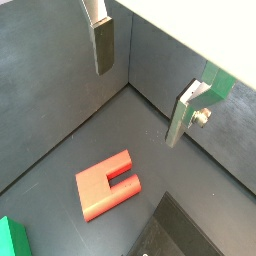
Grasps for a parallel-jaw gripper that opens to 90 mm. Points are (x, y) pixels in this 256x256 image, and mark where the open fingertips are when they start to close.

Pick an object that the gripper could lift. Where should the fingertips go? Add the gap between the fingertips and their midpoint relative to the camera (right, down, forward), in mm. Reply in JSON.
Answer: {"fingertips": [[101, 159], [117, 217]], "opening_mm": 88, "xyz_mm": [-30, 78, 284]}

